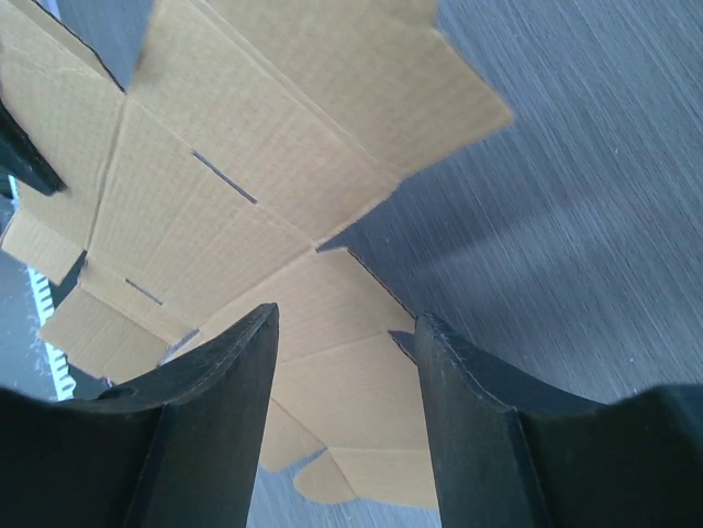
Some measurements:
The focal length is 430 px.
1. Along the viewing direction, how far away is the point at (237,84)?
13.2cm
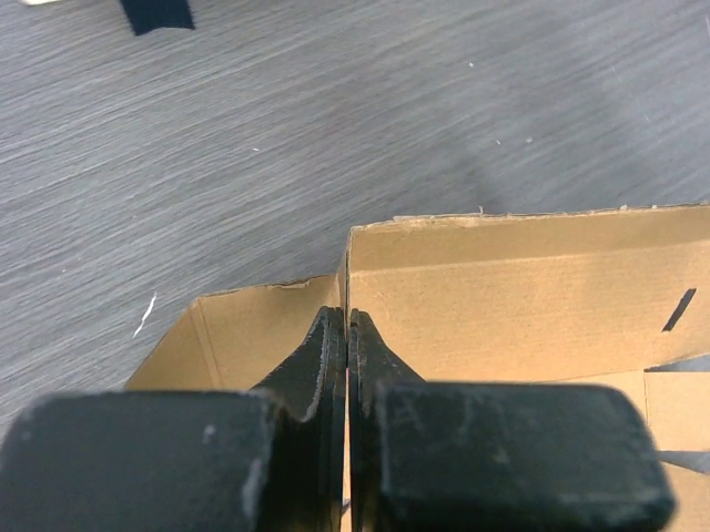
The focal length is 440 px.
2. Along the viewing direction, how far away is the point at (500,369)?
21.2cm
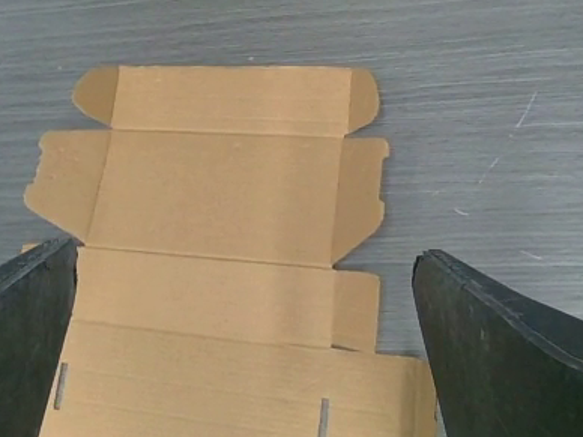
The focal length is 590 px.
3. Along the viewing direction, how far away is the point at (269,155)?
40.4cm
